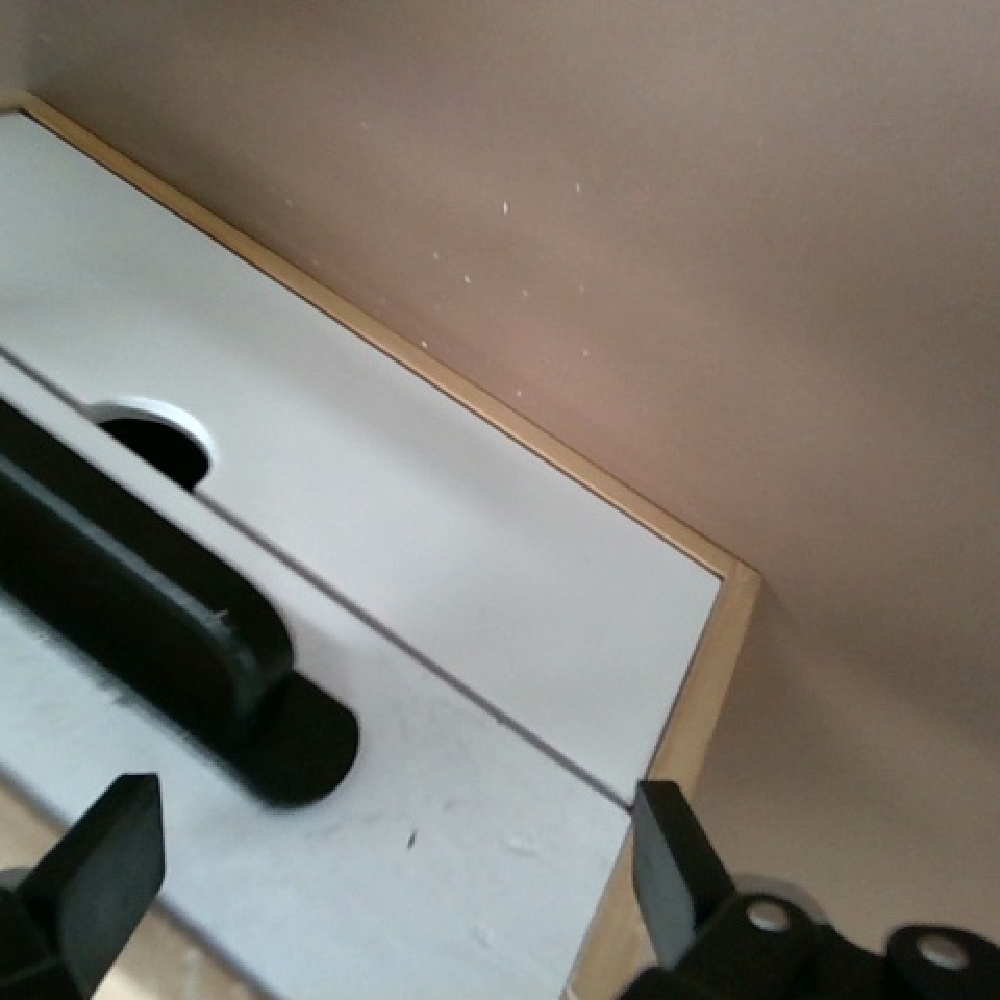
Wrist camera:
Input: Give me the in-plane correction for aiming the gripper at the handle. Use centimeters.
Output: Jog 7.9 centimeters left and 4.4 centimeters up.
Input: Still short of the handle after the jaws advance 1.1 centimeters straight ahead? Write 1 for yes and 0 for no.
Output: 1
